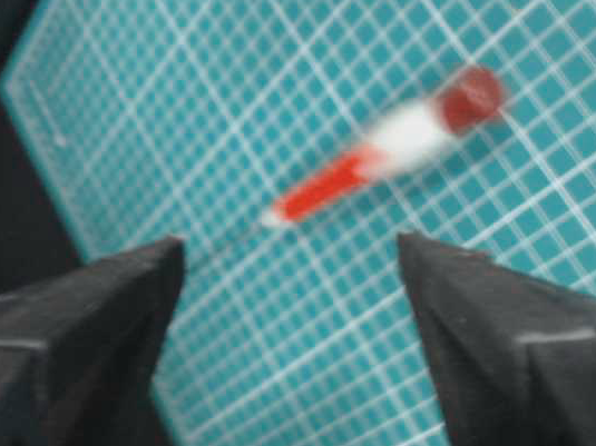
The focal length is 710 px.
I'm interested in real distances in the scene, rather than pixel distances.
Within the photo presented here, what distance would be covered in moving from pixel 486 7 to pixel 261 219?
13.2 cm

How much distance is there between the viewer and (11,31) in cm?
41.1

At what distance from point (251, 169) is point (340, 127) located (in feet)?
0.171

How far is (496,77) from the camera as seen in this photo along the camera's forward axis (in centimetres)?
23.4

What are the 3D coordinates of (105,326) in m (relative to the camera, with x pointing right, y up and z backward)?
(-0.028, -0.015, -0.104)

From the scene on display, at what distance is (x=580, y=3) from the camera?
21.5 centimetres

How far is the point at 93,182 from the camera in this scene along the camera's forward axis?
1.272 ft

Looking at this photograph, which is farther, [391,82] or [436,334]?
[391,82]

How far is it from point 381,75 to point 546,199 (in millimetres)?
76

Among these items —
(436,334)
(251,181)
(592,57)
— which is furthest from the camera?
(251,181)

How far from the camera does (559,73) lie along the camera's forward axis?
0.729 feet

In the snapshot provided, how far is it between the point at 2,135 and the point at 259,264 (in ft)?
0.721

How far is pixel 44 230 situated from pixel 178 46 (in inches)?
6.41

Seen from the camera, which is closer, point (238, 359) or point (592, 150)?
point (592, 150)

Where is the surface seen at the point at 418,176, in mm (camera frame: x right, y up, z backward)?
(44, 17, -260)

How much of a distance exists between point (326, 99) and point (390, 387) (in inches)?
4.62

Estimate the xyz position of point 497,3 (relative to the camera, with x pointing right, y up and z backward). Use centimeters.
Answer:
(6.5, 7.2, -23.1)

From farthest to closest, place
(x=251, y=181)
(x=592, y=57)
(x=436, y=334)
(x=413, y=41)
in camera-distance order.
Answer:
(x=251, y=181), (x=413, y=41), (x=592, y=57), (x=436, y=334)

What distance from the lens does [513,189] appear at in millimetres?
238

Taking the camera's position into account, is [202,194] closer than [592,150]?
No

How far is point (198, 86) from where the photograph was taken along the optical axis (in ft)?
1.067

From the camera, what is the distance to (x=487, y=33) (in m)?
0.235

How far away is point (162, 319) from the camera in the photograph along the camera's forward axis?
0.474ft
